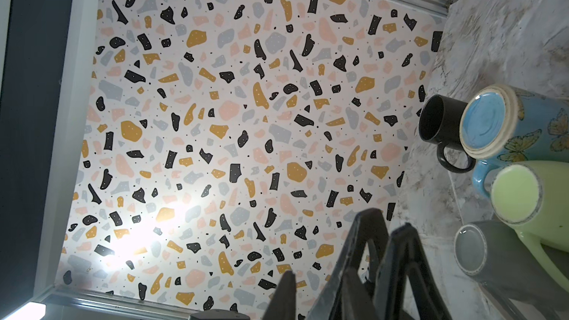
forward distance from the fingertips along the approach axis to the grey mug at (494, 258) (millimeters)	119
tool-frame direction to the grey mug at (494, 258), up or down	down
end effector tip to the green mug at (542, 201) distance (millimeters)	228
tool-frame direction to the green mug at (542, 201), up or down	down
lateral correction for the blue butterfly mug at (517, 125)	right
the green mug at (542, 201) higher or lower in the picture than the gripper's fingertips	higher
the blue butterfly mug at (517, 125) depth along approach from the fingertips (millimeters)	172
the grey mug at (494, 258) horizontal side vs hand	right
